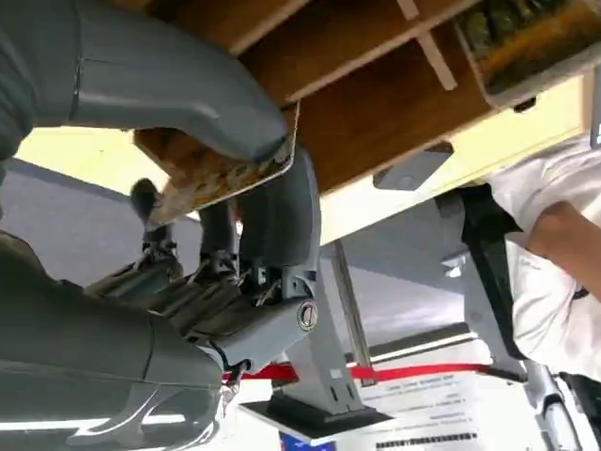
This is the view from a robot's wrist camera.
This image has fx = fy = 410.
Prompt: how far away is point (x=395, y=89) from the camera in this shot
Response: 157 millimeters

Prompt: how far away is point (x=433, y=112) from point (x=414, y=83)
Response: 15 millimeters

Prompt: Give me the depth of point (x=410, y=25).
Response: 120 millimeters

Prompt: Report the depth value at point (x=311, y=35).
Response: 145 millimeters

